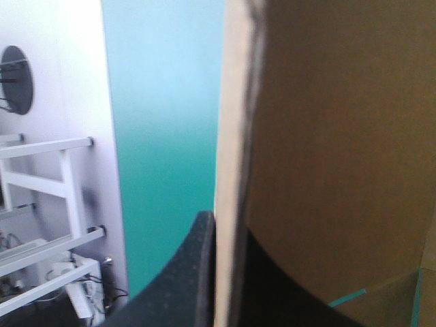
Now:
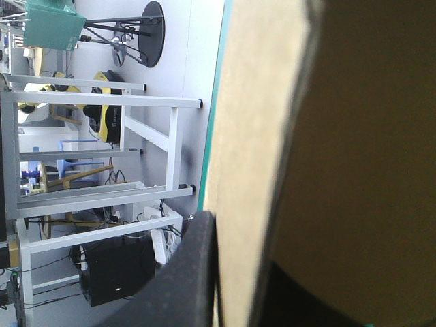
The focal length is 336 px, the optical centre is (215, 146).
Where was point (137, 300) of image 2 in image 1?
on the gripper
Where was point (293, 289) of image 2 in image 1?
on the gripper
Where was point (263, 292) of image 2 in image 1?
on the gripper
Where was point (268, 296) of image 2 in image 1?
on the gripper
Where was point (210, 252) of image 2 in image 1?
on the gripper
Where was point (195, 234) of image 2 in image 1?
on the gripper
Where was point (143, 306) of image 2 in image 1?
on the gripper
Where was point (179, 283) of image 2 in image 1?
on the gripper
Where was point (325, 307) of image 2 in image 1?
on the gripper
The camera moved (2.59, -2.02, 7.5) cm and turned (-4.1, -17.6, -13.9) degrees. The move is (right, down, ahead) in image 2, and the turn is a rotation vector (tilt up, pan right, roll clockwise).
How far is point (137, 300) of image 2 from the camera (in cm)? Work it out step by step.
Match in image 1: it moves with the camera, so can't triangulate
Estimated depth ≈ 6.8 cm
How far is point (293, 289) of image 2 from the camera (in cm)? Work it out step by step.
Match in image 1: it moves with the camera, so can't triangulate
Estimated depth ≈ 7.0 cm
